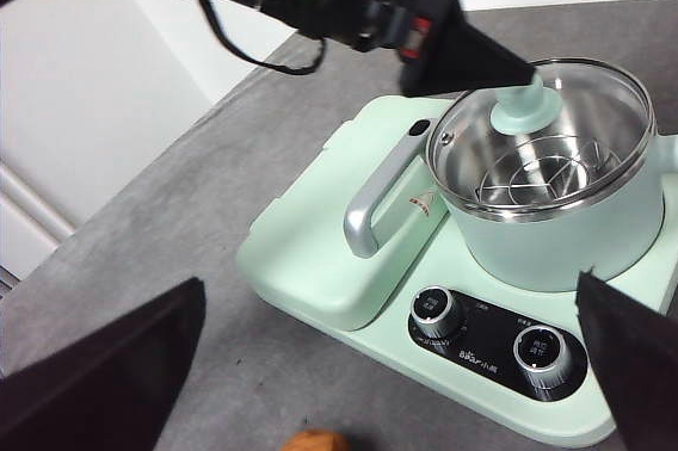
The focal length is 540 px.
Shifting the chrome handle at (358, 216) which way, left or right in the camera view, would widen the horizontal gap between it and the lid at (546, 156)?
left

If the lid and the chrome handle traded places, would the lid end up to the left or right of the chrome handle?
left

